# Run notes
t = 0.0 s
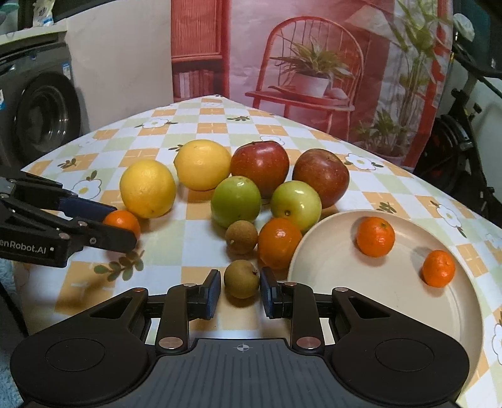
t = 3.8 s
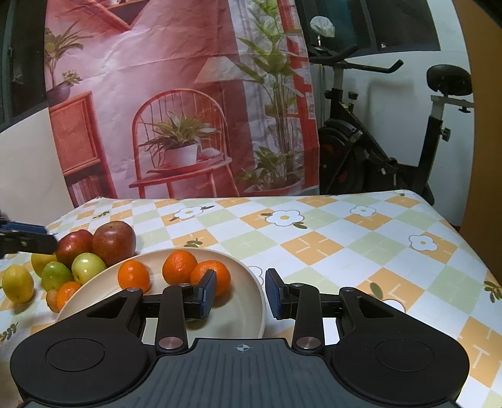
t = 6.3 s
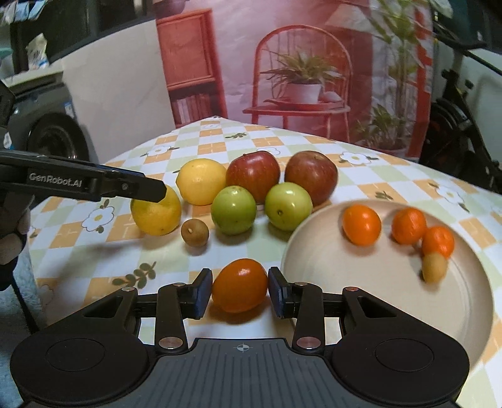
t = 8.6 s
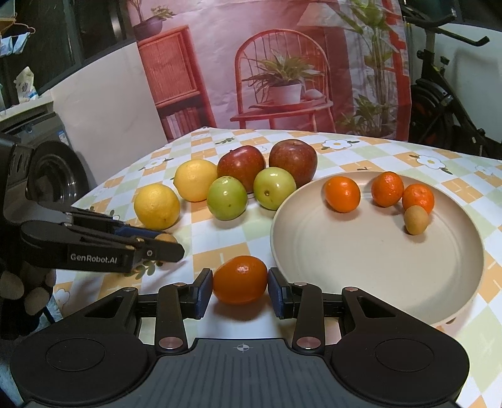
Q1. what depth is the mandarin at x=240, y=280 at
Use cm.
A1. Approximately 13.5 cm

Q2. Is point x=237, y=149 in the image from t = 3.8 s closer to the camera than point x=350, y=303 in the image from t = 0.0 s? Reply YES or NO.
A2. NO

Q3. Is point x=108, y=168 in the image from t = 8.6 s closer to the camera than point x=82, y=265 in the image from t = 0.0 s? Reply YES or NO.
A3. NO

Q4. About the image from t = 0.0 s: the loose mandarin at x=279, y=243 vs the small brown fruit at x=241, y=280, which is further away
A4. The loose mandarin

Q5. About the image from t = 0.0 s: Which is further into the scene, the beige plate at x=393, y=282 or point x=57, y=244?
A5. The beige plate at x=393, y=282

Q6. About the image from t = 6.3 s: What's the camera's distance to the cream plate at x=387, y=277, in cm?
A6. Approximately 16.9 cm

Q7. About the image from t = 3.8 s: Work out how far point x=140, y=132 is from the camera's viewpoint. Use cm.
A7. Approximately 84.3 cm

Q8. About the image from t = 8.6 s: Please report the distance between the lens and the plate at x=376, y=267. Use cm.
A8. Approximately 16.5 cm

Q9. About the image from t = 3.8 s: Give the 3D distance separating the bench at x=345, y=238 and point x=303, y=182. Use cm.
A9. Approximately 102.0 cm

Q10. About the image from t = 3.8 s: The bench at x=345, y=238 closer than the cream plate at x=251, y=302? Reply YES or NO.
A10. NO

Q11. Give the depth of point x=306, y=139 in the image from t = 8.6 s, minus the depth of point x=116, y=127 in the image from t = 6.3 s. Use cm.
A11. -65.8 cm

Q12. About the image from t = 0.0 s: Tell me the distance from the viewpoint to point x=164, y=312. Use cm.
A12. Approximately 7.4 cm

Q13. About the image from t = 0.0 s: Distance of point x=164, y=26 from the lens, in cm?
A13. Approximately 78.0 cm

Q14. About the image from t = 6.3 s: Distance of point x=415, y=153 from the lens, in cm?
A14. Approximately 97.2 cm

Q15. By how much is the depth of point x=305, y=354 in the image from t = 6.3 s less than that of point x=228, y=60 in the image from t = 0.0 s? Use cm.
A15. 64.6 cm

